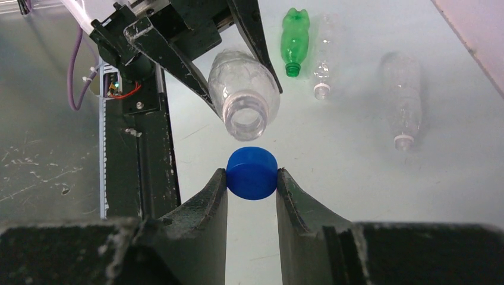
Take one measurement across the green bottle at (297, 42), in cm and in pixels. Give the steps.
Physical size ≈ 5.6 cm
Edge pixels: (281, 41), (308, 43)
Size in the image = √((308 - 281)² + (43 - 41)²) = 27 px
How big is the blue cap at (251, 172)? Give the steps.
Physical size ≈ 2.9 cm
Edge pixels: (251, 146), (251, 199)
Size in the image = 199 - 146 = 53 px
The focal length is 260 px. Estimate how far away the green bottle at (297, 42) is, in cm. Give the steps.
Distance from the camera = focal length × physical size / size in the image = 260 × 5.6 / 27 = 53.9 cm
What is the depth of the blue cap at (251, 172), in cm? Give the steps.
Distance from the camera = focal length × physical size / size in the image = 260 × 2.9 / 53 = 14.2 cm
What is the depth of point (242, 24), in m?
0.20
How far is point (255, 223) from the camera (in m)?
0.43
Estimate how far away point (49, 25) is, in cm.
59.6
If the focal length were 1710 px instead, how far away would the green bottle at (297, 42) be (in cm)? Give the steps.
Distance from the camera = focal length × physical size / size in the image = 1710 × 5.6 / 27 = 354.7 cm
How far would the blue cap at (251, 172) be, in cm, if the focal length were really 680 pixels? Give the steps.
Distance from the camera = focal length × physical size / size in the image = 680 × 2.9 / 53 = 37.2 cm
